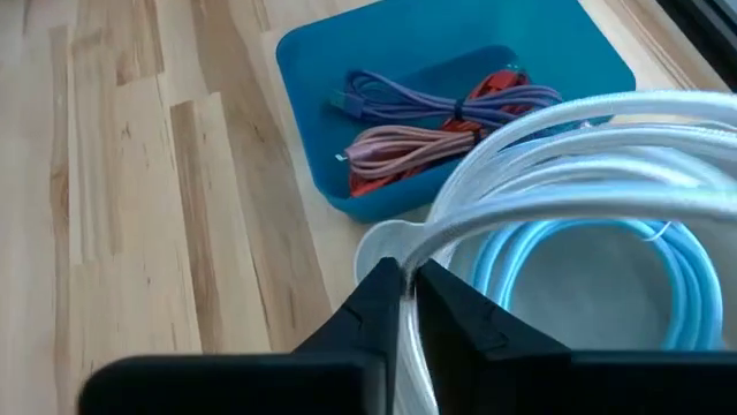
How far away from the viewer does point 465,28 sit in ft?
0.89

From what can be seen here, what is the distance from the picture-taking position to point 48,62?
0.34 m

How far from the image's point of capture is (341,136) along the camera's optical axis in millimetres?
274

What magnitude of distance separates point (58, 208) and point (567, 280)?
36.7 centimetres

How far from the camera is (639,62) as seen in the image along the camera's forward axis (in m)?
0.28

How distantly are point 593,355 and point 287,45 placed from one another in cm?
24.4

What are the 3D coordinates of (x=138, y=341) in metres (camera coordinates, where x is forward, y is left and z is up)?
(0.241, 0.155, -0.087)

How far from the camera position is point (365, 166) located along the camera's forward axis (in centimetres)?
22.2

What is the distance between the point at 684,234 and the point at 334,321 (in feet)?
0.64

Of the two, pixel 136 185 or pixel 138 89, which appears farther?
pixel 138 89

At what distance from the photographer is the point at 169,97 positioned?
31.1 centimetres

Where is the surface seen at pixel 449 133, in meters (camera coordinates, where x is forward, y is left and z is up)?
(0.238, -0.047, 0.048)

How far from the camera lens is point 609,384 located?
0.04 meters

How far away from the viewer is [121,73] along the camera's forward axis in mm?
325

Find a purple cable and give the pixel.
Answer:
(443,102)

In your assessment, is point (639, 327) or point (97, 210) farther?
point (97, 210)

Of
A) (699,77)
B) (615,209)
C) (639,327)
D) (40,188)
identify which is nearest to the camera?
(615,209)

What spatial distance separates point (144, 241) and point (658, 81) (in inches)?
15.38

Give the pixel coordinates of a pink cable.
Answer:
(403, 148)
